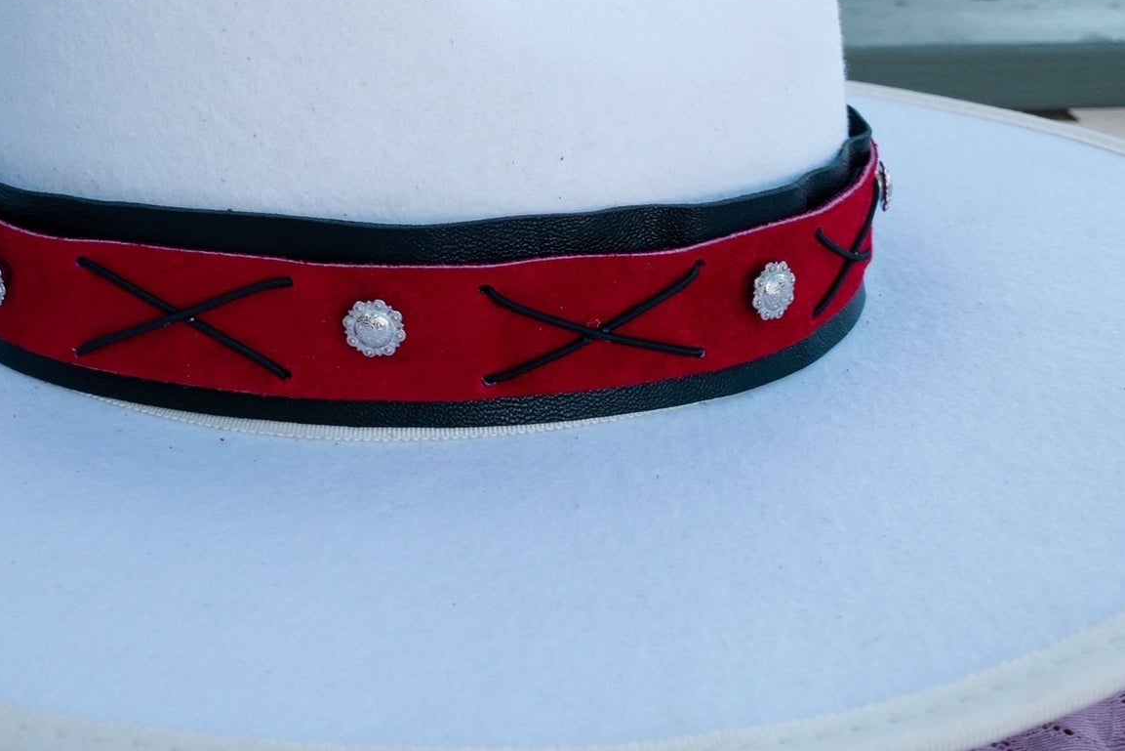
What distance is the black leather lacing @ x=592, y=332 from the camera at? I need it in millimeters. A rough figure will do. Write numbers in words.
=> four hundred sixty-three millimetres
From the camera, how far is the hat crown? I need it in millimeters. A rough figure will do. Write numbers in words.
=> four hundred fifty-two millimetres
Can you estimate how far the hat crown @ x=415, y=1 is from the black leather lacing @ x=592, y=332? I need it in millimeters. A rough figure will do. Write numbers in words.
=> seventy-five millimetres
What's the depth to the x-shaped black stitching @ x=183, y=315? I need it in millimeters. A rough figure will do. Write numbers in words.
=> four hundred sixty-six millimetres
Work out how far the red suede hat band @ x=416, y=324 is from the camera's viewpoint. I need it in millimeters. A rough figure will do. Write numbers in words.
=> four hundred fifty-eight millimetres
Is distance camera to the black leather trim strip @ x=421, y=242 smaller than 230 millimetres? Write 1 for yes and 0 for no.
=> 0
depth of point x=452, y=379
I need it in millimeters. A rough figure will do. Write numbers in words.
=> four hundred sixty-six millimetres
